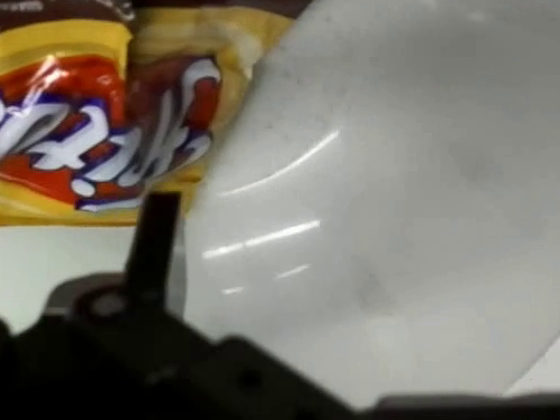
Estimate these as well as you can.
| depth of the spot at pixel [284, 112] (inches) | 10 |
| the spot at pixel [281, 103] observed depth (inches) | 10 |
| the spot at pixel [459, 299] depth (from camera) (inches) | 9 |
| depth to the spot at pixel [293, 69] (inches) | 10 |
| depth at the spot at pixel [200, 267] (inches) | 11 |
| lens-to-spot at pixel [343, 264] distance (inches) | 10 |
| estimated 3D distance, the spot at pixel [343, 264] to the spot at pixel [257, 163] (inches) | 2 |
